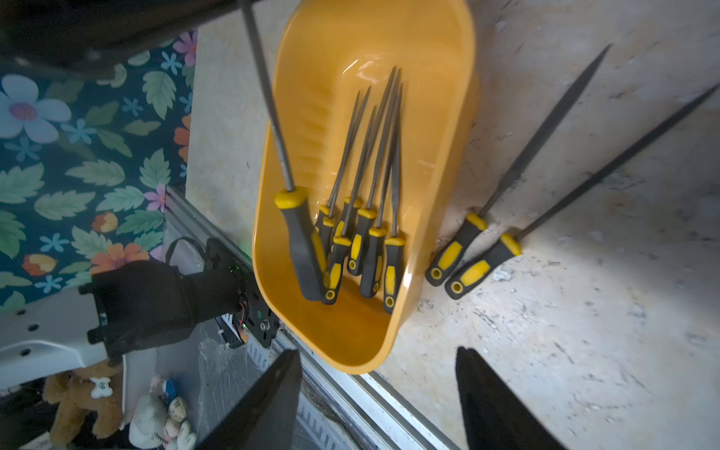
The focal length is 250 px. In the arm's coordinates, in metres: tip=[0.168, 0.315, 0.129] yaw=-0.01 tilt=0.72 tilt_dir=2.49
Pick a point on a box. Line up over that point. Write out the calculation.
Box: pixel (449, 77)
Going straight down, the gripper lands at: (462, 289)
Offset right in the image ≈ -0.015 m
Offset up in the image ≈ 0.147 m
Image right, in the arm's axes = (cos(yaw), sin(yaw)) = (cos(-0.01), sin(-0.01)) = (1.000, -0.010)
Image up, in the arm's axes = (-sin(yaw), cos(yaw)) = (0.010, 1.000)
Move = offset right × image right + offset up × image up = -0.015 × (1.000, -0.010) + 0.147 × (0.010, 1.000) = (-0.014, 0.147) m
Goal = tip + move = (0.168, 0.315) + (-0.014, 0.147) = (0.154, 0.462) m
Distance to move = √((-0.014)² + 0.147²) = 0.148 m
Lined up already (within 0.02 m)? 0.148 ≥ 0.02, so no
